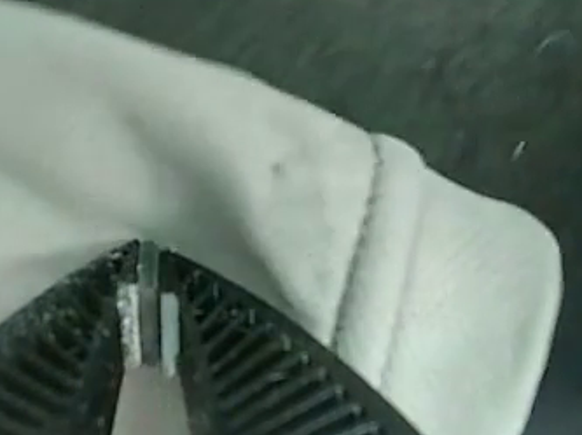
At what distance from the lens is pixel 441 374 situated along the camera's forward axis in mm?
147

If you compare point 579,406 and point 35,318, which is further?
point 579,406

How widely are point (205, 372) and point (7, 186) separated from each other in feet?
0.15

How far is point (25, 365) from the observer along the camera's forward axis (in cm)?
10.1

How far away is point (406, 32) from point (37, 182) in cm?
6.4

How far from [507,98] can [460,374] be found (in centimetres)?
4.9

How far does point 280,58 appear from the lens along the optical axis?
0.414 feet

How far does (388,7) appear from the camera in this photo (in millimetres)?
126

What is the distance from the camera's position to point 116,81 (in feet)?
0.39

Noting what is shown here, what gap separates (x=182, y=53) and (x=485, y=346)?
0.240ft

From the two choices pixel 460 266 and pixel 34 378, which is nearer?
pixel 34 378

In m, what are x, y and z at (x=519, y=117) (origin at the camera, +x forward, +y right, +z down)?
(0.137, 0.038, -0.017)

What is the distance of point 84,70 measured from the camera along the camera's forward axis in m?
0.12

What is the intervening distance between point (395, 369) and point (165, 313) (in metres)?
0.04

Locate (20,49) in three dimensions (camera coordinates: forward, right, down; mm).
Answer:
(116, -41, -25)

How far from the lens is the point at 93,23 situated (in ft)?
0.38

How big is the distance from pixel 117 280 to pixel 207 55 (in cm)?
3.8

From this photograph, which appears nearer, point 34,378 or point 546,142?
point 34,378

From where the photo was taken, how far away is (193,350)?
0.11m

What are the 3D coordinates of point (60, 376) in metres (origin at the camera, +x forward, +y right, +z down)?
(0.101, -0.029, 0.020)

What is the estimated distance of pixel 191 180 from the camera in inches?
5.01
